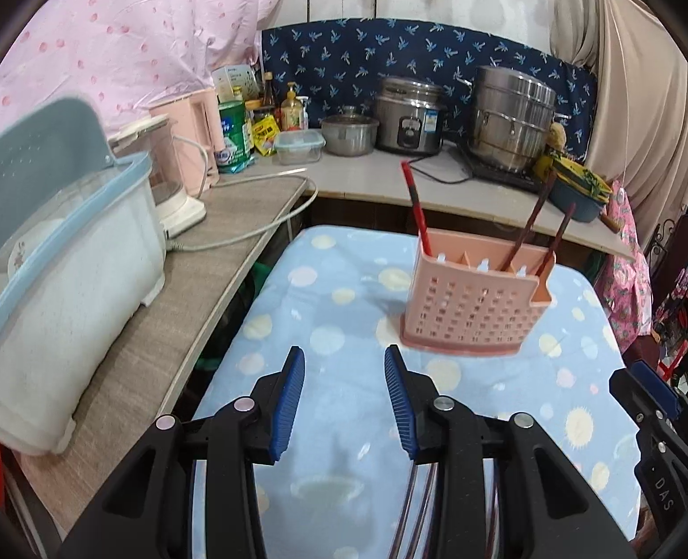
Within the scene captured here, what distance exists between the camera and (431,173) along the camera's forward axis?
2.349 feet

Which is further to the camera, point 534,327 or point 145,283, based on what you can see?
point 534,327

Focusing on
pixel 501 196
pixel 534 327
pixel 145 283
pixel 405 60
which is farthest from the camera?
pixel 405 60

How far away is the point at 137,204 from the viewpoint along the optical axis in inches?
9.28

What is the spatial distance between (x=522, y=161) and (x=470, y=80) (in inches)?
17.38

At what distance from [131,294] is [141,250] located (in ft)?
0.183

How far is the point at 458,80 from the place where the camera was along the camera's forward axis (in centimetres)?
79.0

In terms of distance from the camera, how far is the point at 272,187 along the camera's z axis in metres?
0.567

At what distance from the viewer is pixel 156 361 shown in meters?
0.254

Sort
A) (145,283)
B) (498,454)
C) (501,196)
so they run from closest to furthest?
(498,454) < (145,283) < (501,196)

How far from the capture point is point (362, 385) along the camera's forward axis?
1.026ft

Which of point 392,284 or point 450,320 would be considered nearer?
point 450,320

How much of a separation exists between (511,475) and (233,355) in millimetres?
353

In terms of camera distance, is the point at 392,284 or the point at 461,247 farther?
the point at 392,284

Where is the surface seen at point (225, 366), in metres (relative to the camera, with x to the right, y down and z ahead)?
(-0.157, 0.115, 0.324)

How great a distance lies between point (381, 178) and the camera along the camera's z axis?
668 millimetres

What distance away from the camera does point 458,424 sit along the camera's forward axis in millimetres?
65

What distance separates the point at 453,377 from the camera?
313 mm

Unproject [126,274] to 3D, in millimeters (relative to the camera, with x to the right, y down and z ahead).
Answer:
(-251, -7, 240)

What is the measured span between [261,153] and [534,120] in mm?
869

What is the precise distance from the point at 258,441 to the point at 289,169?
0.748 m

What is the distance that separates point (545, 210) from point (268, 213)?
0.743m

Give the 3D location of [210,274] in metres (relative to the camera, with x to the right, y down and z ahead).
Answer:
(-0.193, -0.008, 0.362)
